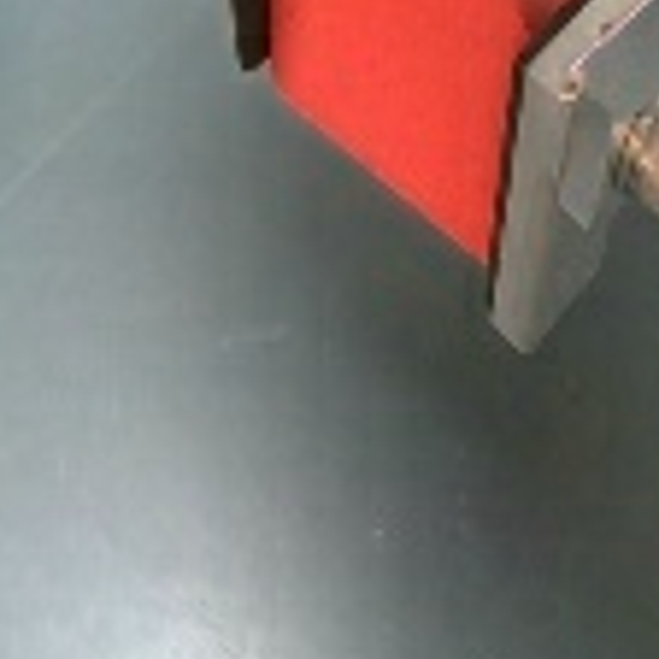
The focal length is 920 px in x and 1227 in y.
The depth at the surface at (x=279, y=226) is 226 mm.
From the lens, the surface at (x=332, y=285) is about 218 mm away.
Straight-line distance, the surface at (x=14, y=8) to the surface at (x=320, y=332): 125 mm.
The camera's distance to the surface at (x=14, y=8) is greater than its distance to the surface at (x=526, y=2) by 146 mm.
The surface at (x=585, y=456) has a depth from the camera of 195 mm.
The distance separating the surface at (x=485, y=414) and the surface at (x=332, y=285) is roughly 43 mm.
